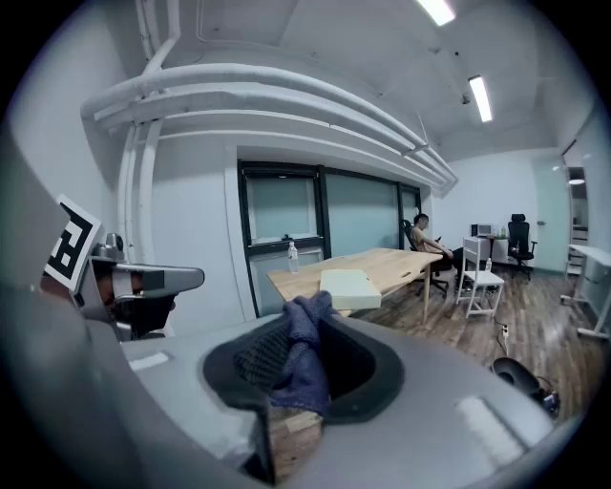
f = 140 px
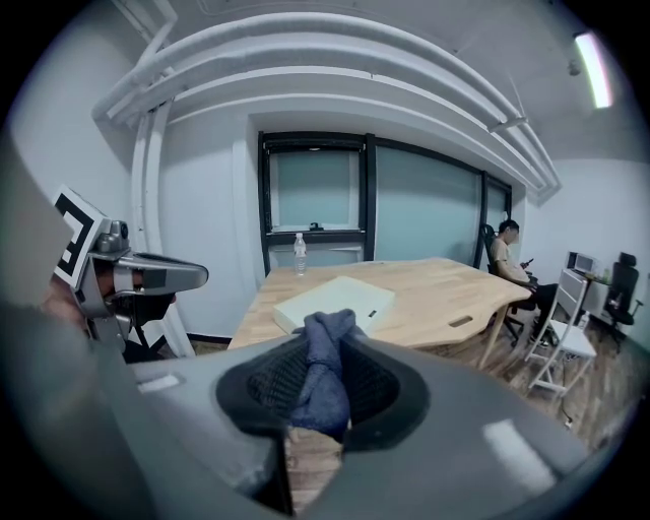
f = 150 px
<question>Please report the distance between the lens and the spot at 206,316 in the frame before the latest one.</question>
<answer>0.98 metres.</answer>
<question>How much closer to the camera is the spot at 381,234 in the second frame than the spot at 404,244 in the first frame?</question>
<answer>1.05 metres.</answer>
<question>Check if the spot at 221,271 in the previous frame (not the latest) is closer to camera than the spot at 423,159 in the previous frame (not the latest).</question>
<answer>Yes.</answer>
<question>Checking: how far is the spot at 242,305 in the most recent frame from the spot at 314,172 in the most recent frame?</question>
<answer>1.23 metres.</answer>
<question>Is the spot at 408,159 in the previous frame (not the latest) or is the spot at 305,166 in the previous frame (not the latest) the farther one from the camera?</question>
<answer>The spot at 408,159 in the previous frame (not the latest).</answer>
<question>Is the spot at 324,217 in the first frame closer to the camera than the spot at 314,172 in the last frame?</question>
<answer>No.</answer>
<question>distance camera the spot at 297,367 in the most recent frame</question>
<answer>0.09 metres.</answer>
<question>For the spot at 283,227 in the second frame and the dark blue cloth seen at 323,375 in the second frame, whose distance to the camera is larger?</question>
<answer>The spot at 283,227 in the second frame.</answer>
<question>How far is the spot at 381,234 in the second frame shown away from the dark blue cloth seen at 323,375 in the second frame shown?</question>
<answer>1.47 metres.</answer>
